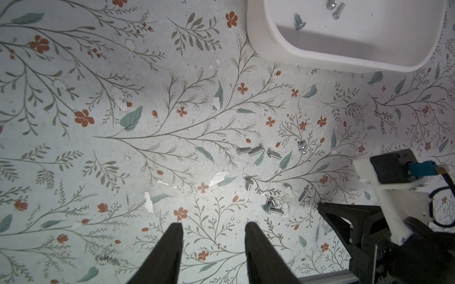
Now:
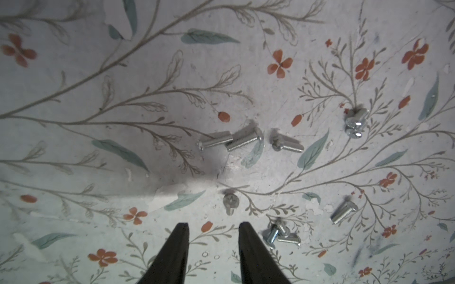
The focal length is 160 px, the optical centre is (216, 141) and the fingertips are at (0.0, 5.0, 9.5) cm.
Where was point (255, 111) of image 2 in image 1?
[261, 139]
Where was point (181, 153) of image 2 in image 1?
[229, 155]
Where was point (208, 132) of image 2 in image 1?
[241, 147]
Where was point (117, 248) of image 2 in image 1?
[189, 208]
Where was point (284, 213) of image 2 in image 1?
[274, 194]
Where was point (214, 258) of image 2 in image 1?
[236, 222]
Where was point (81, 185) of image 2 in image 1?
[184, 168]
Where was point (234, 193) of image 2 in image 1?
[250, 179]
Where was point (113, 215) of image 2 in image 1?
[193, 186]
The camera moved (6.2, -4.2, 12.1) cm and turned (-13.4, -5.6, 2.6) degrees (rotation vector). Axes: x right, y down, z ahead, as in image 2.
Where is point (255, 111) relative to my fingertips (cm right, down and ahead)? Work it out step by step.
Match in image 1: (261, 139)
Lens distortion: small
With the camera's turn undone = (261, 139) rotated by (13.4, 5.6, -2.6) degrees = (279, 97)
Parallax in x = 279 - 255 = 24 px
Pixels from centre = 279 - 216 = 63 px
Depth = (focal length * move right - pixels from centre * move ahead) / parallax = (160 * 6.2 - 63 * 12.1) / 24 = (992 - 762.3) / 24 = 229.7 / 24 = 9.6 cm
Right of the camera = (x - centre x) * depth / focal length = (255 - 216) * 9.6 / 160 = 2.3 cm
Down from the camera = (y - centre y) * depth / focal length = (111 - 141) * 9.6 / 160 = -1.8 cm
Offset = (right, down, depth) - fingertips = (2.3, -1.8, 9.6) - (0.0, 5.0, 9.5) = (2.3, -6.8, 0.1) cm
Between the fingers? no
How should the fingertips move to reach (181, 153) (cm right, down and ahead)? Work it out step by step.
Match in image 1: (229, 155)
Lens distortion: small
With the camera's turn undone = (229, 155) rotated by (13.4, 5.6, -2.6) degrees = (245, 116)
Parallax in x = 245 - 181 = 64 px
Pixels from centre = 245 - 216 = 29 px
Depth = (focal length * move right - pixels from centre * move ahead) / parallax = (160 * 6.2 - 29 * 12.1) / 64 = (992 - 350.9) / 64 = 641.1 / 64 = 10.0 cm
Right of the camera = (x - centre x) * depth / focal length = (181 - 216) * 10.0 / 160 = -2.2 cm
Down from the camera = (y - centre y) * depth / focal length = (153 - 141) * 10.0 / 160 = 0.8 cm
Offset = (right, down, depth) - fingertips = (-2.2, 0.8, 10.0) - (0.0, 5.0, 9.5) = (-2.2, -4.2, 0.5) cm
Between the fingers? no
